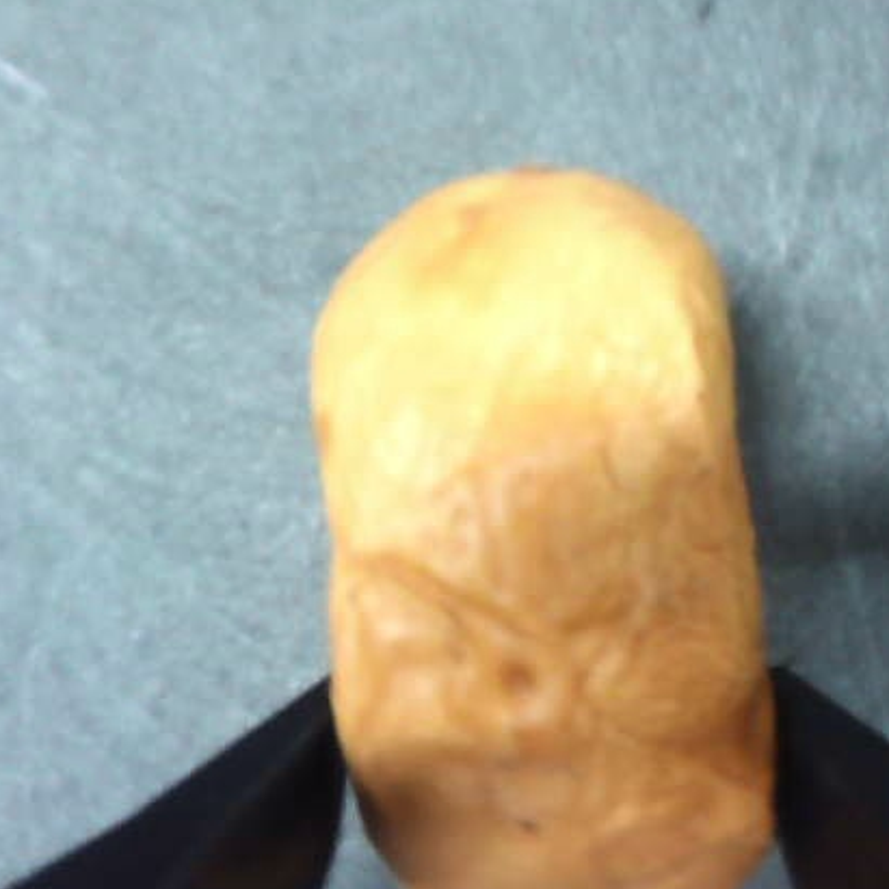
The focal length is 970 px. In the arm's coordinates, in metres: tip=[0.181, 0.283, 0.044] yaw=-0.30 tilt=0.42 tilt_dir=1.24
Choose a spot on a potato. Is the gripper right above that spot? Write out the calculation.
Potato: at (537, 541)
Going straight down, the gripper lands at: (561, 704)
Offset right in the picture: about -0.004 m
Offset up in the picture: about 0.021 m
Picture right, in the arm's axes = (cos(yaw), sin(yaw)) = (cos(-0.30), sin(-0.30)) = (0.955, -0.296)
Picture up, in the arm's axes = (-sin(yaw), cos(yaw)) = (0.296, 0.955)
Move = offset right * picture right + offset up * picture up = -0.004 * (0.955, -0.296) + 0.021 * (0.296, 0.955) = (0.002, 0.021) m
Goal = tip + move = (0.181, 0.283) + (0.002, 0.021) = (0.183, 0.304) m
Length of the move = sqrt(0.002^2 + 0.021^2) = 0.021 m
Lined up (within 0.02 m)? 0.021 >= 0.02, so no
